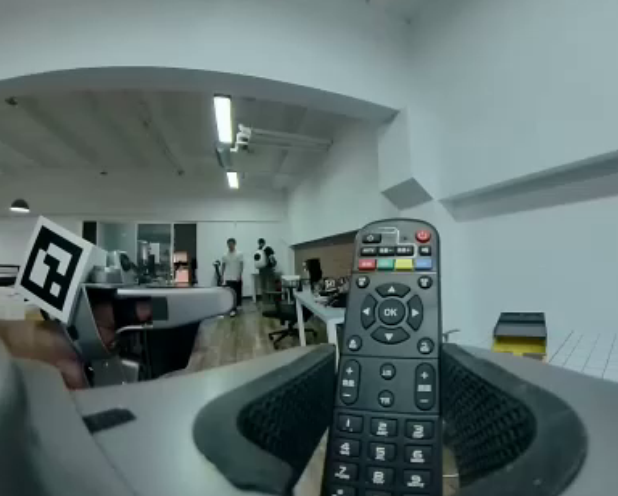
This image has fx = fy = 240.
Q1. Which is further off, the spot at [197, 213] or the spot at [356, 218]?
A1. The spot at [197, 213]

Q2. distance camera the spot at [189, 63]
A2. ~1.18 m

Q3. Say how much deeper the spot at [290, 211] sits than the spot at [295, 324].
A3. ~2.95 m

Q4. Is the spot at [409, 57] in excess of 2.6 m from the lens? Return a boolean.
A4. False

